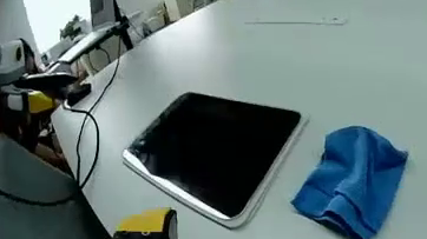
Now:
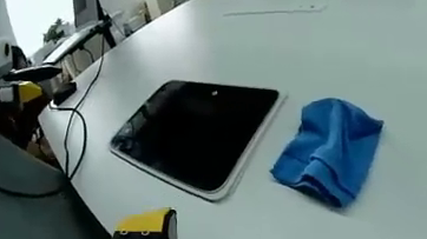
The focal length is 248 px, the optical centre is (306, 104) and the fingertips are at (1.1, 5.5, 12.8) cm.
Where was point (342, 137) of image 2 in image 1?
[368, 169]
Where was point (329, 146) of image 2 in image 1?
[354, 180]
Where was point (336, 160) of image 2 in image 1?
[361, 196]
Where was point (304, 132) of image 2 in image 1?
[328, 161]
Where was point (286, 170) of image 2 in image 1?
[308, 201]
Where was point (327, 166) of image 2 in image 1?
[351, 203]
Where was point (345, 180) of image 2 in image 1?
[368, 216]
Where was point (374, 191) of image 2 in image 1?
[396, 224]
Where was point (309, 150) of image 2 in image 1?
[333, 182]
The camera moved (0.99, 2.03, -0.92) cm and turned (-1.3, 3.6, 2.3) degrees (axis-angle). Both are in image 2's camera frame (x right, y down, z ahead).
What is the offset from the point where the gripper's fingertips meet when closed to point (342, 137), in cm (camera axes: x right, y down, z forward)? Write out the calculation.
Same point in image 1: (368, 169)
Lens distortion: too large to triangulate
Depth: about 21.9 cm
Right of the camera = (x - centre x) * depth / focal length = (342 - 306) * 21.9 / 248 = 3.2 cm
Down from the camera = (y - centre y) * depth / focal length = (137 - 104) * 21.9 / 248 = 2.9 cm
From the fingertips = (right, down, depth) - fingertips = (3.2, 2.9, 21.9) - (1.1, 5.5, 12.8) = (2.1, -2.6, 9.1) cm
Between the fingers? no
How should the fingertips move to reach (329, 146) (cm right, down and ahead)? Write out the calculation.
Same point in image 1: (354, 180)
Lens distortion: too large to triangulate
Depth: about 20.5 cm
Right of the camera = (x - centre x) * depth / focal length = (329 - 306) * 20.5 / 248 = 1.9 cm
Down from the camera = (y - centre y) * depth / focal length = (146 - 104) * 20.5 / 248 = 3.5 cm
From the fingertips = (right, down, depth) - fingertips = (1.9, 3.5, 20.5) - (1.1, 5.5, 12.8) = (0.8, -2.0, 7.7) cm
Between the fingers? no
